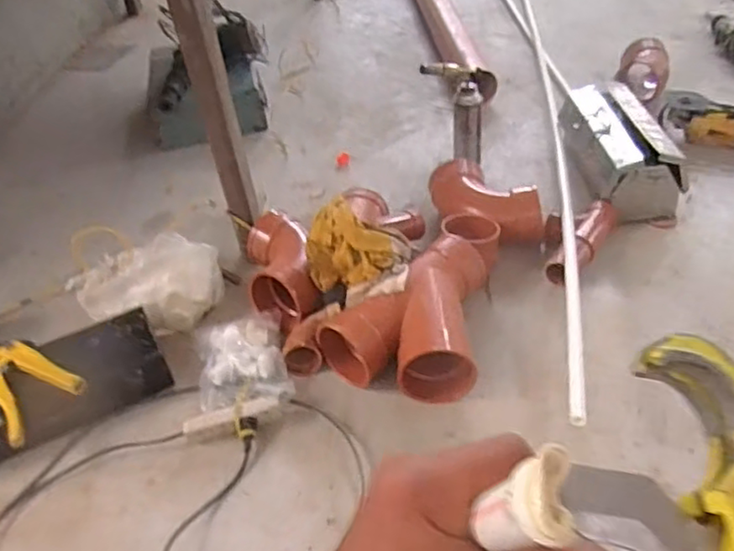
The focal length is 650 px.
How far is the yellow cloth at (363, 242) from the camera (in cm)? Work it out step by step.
Edge pixels: (306, 248), (412, 248)
Real size ≈ 18.1 cm
Size in pixels = 412 − 306 = 106 px
Distance from the camera = focal length × real size / size in pixels = 650 × 18.1 / 106 = 111.0 cm
